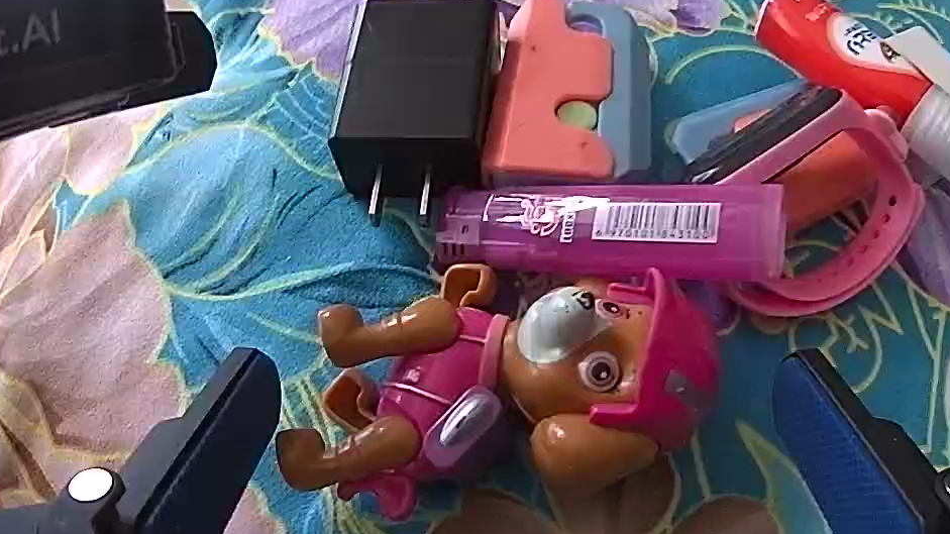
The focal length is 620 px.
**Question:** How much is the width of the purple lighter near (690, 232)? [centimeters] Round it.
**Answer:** 2 cm

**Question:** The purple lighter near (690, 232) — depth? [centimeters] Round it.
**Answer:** 12 cm

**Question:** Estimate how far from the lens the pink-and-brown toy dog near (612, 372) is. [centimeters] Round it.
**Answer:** 10 cm

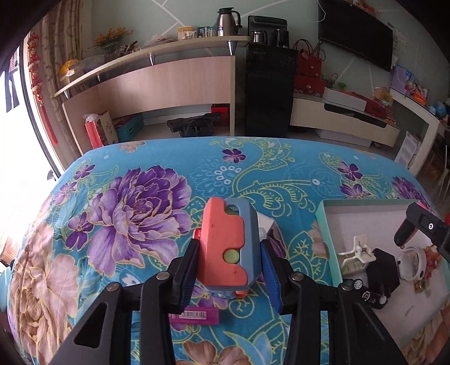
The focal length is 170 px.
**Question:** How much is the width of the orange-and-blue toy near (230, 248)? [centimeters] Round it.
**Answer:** 4 cm

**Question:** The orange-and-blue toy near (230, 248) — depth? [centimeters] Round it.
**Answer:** 10 cm

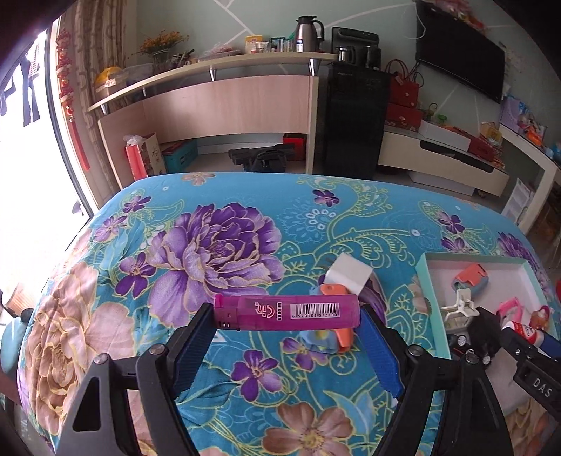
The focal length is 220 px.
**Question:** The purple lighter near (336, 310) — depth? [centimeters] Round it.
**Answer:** 11 cm

